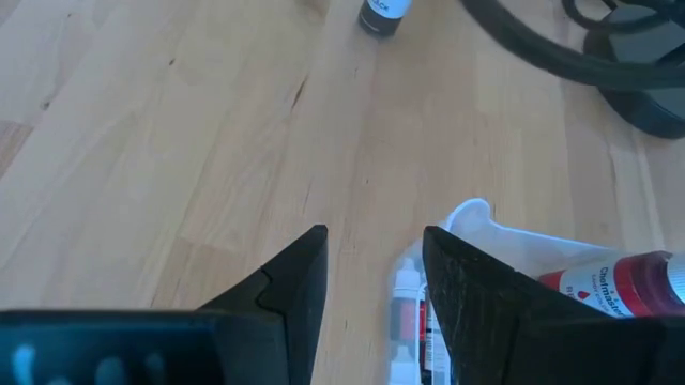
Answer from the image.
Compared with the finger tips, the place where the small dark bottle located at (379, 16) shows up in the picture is higher.
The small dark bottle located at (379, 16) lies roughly 235mm from the fingertips.
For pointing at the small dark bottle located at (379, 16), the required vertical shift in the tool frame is up.
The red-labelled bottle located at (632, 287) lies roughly 165mm from the fingertips.
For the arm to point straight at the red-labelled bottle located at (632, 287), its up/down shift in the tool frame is 55mm down.
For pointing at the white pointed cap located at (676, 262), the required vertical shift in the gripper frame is down.
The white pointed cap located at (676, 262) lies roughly 165mm from the fingertips.
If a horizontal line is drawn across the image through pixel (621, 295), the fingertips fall above it.
